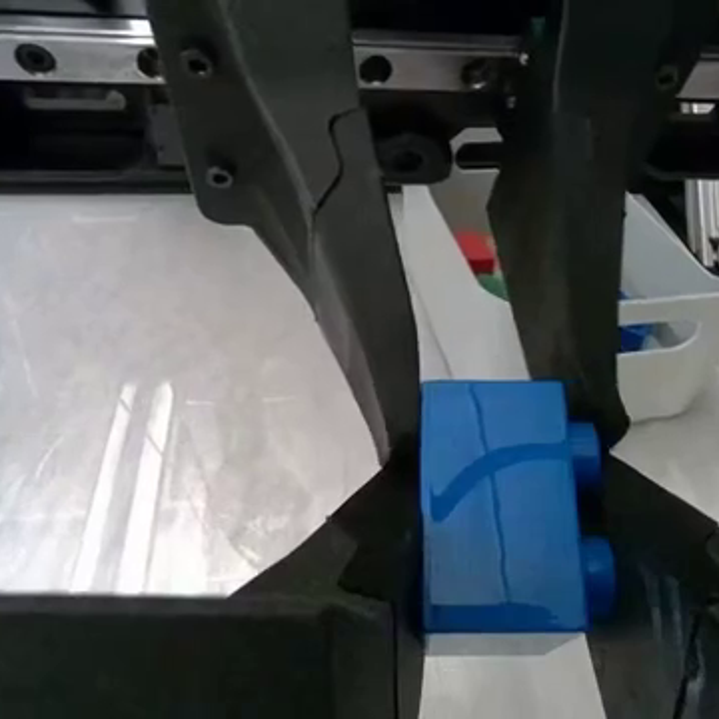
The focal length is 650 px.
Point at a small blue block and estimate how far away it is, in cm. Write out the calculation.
Location: (504, 578)
Opposite edges: (502, 383), (506, 632)
Apparent size = sqrt((506 - 502)^2 + (632 - 383)^2) = 249 px
Actual size: about 3.2 cm
Distance = focal length * actual size / apparent size = 650 * 3.2 / 249 = 8.4 cm
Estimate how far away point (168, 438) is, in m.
0.300
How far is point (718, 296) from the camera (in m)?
0.273
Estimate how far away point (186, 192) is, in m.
0.479
